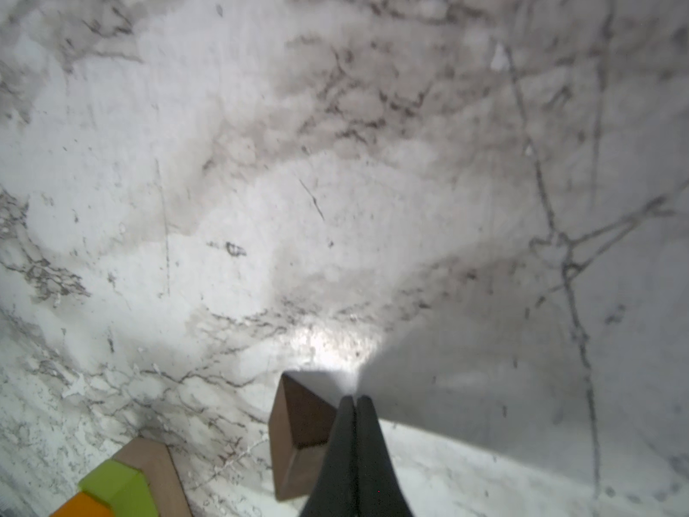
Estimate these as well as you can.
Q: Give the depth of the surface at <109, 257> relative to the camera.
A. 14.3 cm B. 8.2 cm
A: A. 14.3 cm
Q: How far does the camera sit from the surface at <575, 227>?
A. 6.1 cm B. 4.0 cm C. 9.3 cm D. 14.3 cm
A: A. 6.1 cm
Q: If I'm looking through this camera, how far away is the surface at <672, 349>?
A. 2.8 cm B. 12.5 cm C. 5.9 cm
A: C. 5.9 cm
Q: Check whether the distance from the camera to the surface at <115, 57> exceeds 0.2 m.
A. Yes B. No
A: B. No
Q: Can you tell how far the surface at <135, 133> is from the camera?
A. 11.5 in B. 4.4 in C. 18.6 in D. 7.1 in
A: B. 4.4 in
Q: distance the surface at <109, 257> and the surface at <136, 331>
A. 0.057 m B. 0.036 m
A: B. 0.036 m
